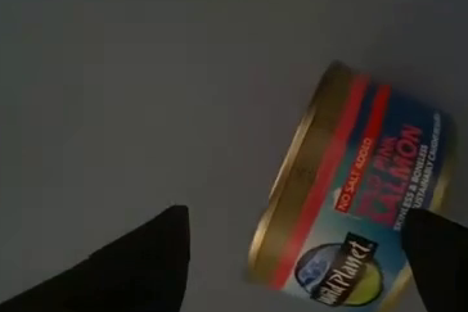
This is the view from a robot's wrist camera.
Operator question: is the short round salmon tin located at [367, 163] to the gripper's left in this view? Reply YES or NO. NO
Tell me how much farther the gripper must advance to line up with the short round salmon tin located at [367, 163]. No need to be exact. around 2 cm
